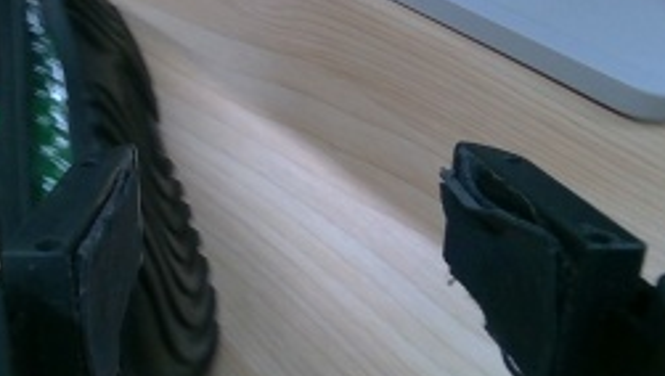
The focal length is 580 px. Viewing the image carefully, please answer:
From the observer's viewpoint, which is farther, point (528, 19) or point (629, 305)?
point (528, 19)

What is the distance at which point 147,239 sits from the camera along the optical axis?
117mm

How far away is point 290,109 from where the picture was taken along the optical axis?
220 millimetres

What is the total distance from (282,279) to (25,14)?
0.355 feet

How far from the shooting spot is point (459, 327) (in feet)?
0.586

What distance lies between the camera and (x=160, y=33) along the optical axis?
24.2cm

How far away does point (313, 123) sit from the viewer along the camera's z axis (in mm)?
216

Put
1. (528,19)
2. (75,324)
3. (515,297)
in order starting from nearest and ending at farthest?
1. (75,324)
2. (515,297)
3. (528,19)

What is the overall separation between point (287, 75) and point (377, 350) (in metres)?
0.111

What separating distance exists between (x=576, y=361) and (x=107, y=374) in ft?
0.199

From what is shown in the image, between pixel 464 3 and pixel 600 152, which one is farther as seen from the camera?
pixel 464 3

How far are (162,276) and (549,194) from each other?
0.082 meters

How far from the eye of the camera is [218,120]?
217 mm

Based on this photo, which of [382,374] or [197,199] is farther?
[197,199]

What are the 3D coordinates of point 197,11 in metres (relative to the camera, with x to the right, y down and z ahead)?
(-0.060, -0.079, 0.248)

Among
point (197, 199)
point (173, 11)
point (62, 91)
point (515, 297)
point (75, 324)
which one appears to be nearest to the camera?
point (75, 324)

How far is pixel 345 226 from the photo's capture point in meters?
0.195

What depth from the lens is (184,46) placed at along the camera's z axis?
237 millimetres

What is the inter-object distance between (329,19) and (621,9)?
4.32 inches

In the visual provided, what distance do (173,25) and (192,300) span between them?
145mm

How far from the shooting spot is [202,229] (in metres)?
0.194

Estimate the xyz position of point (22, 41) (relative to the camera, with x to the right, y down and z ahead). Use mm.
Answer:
(-78, -37, 133)

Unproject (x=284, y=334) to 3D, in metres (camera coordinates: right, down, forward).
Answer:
(-0.015, 0.044, 0.176)
